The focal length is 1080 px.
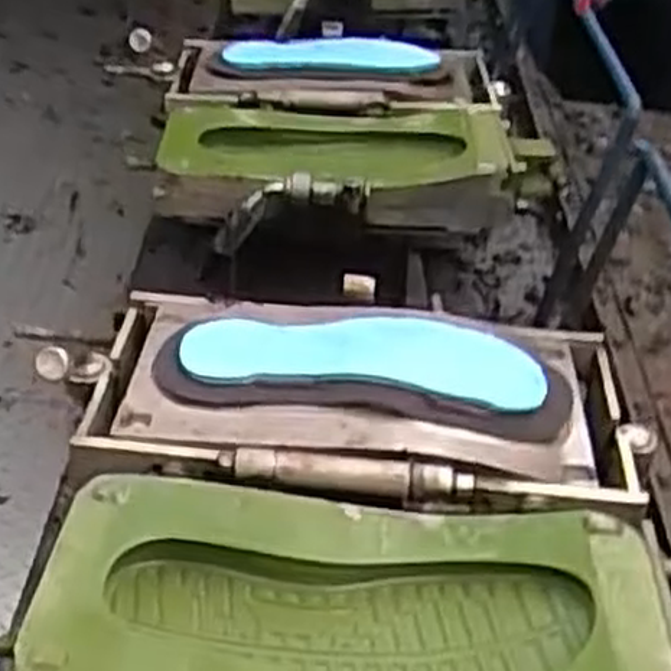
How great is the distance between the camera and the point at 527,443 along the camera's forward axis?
736 millimetres

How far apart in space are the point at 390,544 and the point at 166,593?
0.456 feet

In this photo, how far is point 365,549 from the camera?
65.9 centimetres

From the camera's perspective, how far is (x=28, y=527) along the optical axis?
1796 mm

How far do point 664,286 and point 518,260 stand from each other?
0.715 feet

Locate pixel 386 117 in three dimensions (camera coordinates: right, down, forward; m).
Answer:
(0.054, -0.234, 1.153)

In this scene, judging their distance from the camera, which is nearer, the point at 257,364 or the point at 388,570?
the point at 388,570

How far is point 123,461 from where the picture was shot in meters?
0.716

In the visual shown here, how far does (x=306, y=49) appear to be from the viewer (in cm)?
126.4

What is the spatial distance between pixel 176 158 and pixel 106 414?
405 mm

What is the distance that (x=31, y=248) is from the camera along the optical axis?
252.9 cm

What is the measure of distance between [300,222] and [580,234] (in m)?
0.280

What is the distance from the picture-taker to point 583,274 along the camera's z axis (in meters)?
1.046

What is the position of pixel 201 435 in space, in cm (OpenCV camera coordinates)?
(-9.1, 6.7, 72.8)

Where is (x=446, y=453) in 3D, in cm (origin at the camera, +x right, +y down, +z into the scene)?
(7.3, 7.8, 72.4)

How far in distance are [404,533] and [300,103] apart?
638 millimetres

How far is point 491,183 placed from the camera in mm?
1043

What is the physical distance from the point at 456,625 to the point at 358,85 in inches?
28.03

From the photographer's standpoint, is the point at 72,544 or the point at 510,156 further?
the point at 510,156

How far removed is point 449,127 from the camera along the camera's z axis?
3.592 feet

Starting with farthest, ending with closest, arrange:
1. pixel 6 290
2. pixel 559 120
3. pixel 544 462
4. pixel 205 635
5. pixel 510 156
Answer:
pixel 6 290 > pixel 559 120 > pixel 510 156 > pixel 544 462 > pixel 205 635

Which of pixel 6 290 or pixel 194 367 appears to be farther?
pixel 6 290

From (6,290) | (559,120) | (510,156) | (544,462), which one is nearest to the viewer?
(544,462)
